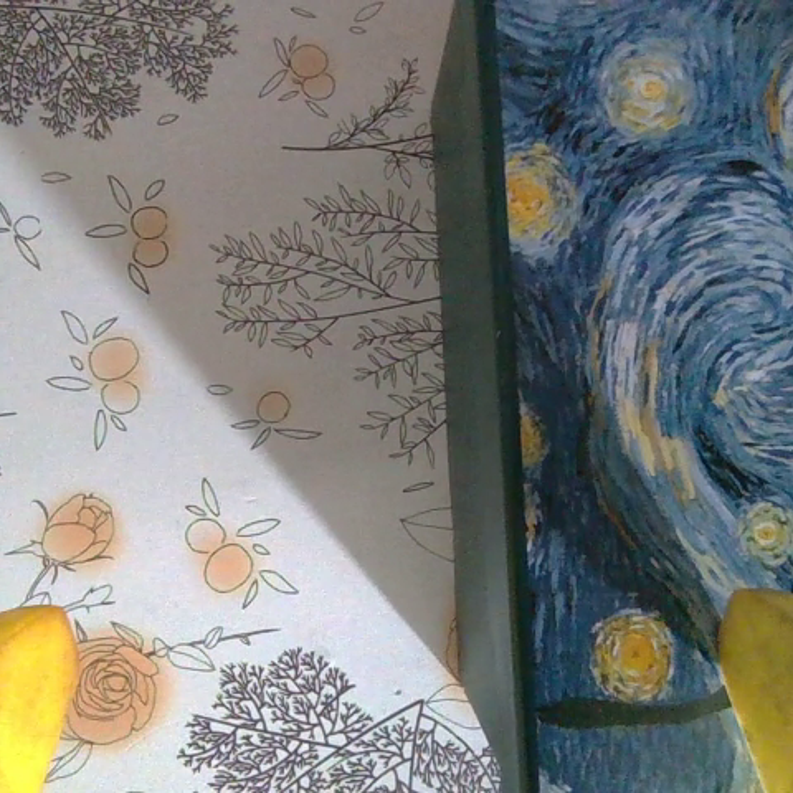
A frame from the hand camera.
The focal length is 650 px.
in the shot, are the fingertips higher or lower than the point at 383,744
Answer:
Higher
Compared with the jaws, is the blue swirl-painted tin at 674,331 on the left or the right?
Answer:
right
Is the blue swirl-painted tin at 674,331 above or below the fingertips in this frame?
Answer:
Above
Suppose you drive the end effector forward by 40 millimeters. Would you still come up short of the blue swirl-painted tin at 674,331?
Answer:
No
